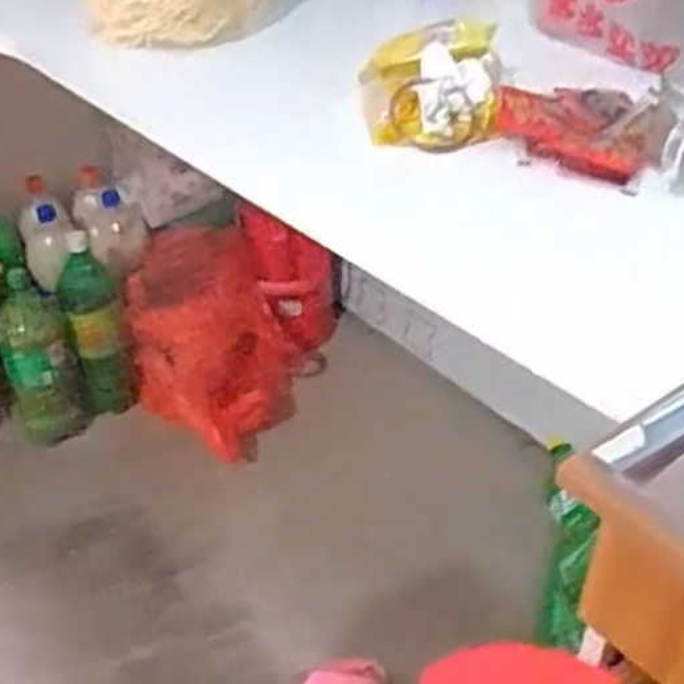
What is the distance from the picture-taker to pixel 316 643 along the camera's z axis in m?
1.271

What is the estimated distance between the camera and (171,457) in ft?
4.874

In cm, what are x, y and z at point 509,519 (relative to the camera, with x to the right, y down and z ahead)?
(24.9, 26.8, 138.8)

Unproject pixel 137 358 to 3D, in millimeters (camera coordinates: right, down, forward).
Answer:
(-332, 29, 1494)

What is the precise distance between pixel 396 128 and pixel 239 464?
867mm

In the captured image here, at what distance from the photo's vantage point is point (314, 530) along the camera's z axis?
141.0 centimetres

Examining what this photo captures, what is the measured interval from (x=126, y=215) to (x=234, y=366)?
1.049 feet

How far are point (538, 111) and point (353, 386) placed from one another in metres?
0.966

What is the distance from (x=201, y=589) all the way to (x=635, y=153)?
0.911 meters

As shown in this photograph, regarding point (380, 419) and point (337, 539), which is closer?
point (337, 539)

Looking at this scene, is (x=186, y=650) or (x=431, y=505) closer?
(x=186, y=650)

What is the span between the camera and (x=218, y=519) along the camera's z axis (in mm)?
1421

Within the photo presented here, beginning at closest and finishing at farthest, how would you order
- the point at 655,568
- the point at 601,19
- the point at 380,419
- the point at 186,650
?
1. the point at 655,568
2. the point at 601,19
3. the point at 186,650
4. the point at 380,419

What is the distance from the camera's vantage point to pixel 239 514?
1.433 m

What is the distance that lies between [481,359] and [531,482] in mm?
249

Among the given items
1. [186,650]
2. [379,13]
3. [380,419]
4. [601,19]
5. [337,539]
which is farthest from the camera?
[380,419]

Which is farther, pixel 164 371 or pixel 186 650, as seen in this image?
pixel 164 371

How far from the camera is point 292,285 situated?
62.44 inches

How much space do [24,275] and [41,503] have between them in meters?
0.359

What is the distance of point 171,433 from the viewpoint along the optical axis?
4.935ft

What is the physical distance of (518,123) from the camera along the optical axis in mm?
720

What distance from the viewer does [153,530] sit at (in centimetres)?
140.9

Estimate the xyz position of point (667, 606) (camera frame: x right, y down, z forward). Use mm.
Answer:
(176, 144, 503)
